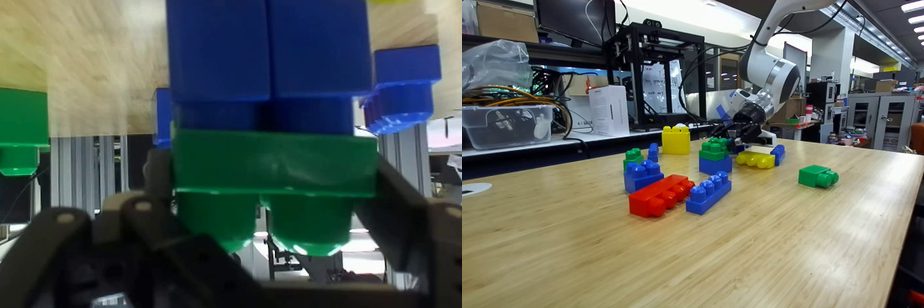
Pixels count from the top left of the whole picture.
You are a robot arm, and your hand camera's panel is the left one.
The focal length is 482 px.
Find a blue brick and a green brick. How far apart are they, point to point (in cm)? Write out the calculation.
Blue brick: pixel (268, 40), depth ≈ 14.4 cm
Green brick: pixel (274, 163), depth ≈ 13.8 cm
Offset in the image plane ≈ 3.6 cm
Depth offset = 14.4 - 13.8 = 0.6 cm
Total distance = sqrt(offset in the image plane^2 + depth offset^2) = sqrt(3.6^2 + 0.6^2) = 3.6 cm
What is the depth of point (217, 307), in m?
0.081
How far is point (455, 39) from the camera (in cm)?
23.2
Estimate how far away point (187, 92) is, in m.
0.144
